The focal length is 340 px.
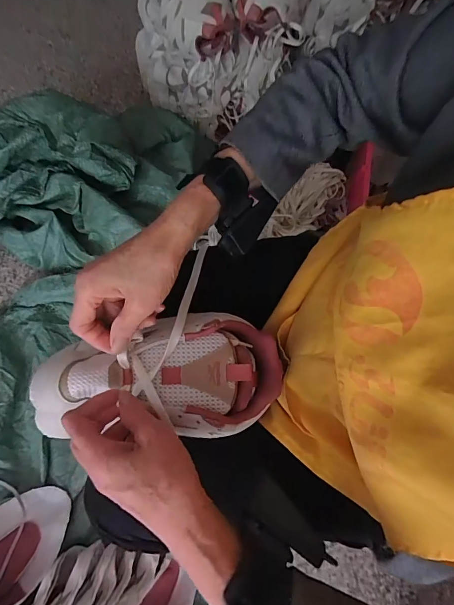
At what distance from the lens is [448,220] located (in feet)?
0.689

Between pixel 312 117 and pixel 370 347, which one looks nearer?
pixel 370 347

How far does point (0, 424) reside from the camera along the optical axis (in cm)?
70.0

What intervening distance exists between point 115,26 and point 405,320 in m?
1.074

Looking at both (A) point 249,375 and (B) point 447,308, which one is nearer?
(B) point 447,308

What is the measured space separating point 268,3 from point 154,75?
0.318 m

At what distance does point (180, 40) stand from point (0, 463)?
0.887m

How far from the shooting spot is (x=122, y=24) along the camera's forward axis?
86.4 centimetres

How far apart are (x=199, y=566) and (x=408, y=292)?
8.54 inches

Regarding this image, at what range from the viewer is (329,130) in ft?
1.051

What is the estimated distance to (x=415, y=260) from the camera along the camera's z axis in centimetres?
23.4

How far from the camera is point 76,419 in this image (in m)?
0.274

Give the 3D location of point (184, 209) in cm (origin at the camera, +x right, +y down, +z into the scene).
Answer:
(-3.6, -8.2, 28.9)

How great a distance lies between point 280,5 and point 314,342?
0.615 meters

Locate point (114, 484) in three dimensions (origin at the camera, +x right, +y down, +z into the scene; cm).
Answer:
(-7.7, 12.1, 23.9)

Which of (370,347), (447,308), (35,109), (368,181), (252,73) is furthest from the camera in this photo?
(368,181)

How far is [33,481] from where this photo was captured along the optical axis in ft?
2.225

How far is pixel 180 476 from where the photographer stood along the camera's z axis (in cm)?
23.9

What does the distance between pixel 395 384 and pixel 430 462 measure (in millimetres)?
49

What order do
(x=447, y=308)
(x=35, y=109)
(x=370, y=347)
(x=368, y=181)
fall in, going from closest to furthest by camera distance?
(x=447, y=308) < (x=370, y=347) < (x=35, y=109) < (x=368, y=181)

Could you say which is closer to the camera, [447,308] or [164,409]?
[447,308]

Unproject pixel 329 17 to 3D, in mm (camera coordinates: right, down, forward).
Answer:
(189, -528, 608)

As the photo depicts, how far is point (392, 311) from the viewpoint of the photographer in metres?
0.252
